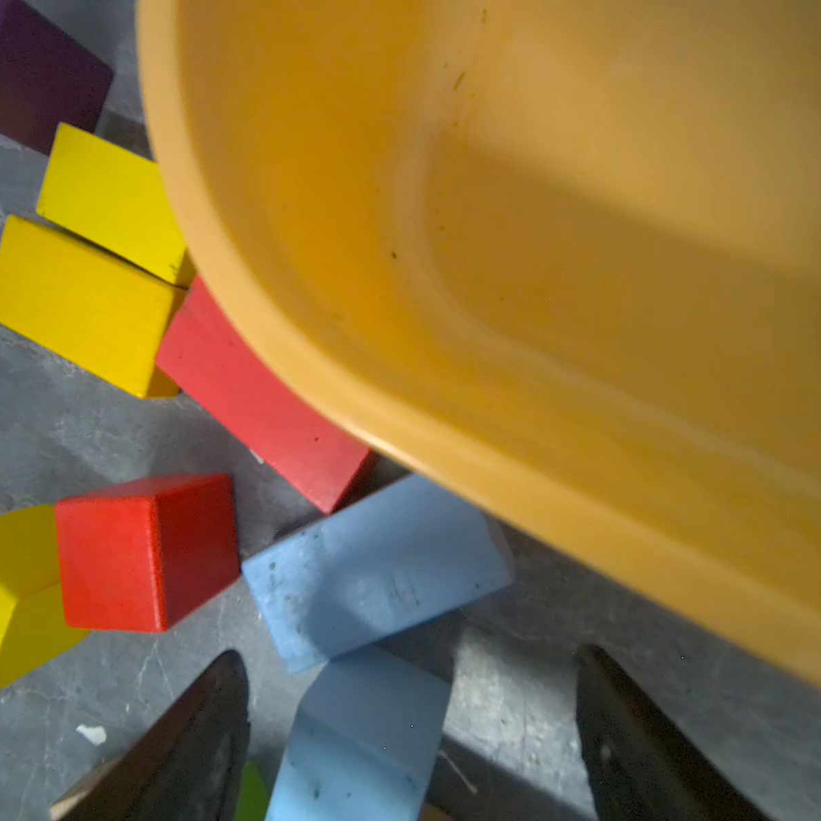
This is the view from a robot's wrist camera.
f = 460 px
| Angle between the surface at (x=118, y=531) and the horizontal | 1° |
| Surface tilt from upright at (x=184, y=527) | 0° |
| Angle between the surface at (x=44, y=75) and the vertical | 0° |
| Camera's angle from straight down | 15° |
